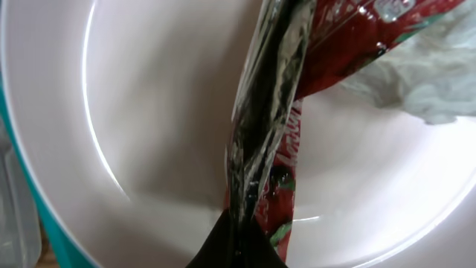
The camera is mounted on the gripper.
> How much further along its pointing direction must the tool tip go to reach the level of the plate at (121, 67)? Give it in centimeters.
1.9cm
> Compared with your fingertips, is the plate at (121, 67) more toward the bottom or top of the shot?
top
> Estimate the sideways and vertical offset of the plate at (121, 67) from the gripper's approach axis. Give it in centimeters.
left 4.2cm; up 5.6cm
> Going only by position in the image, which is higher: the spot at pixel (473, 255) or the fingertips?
the fingertips
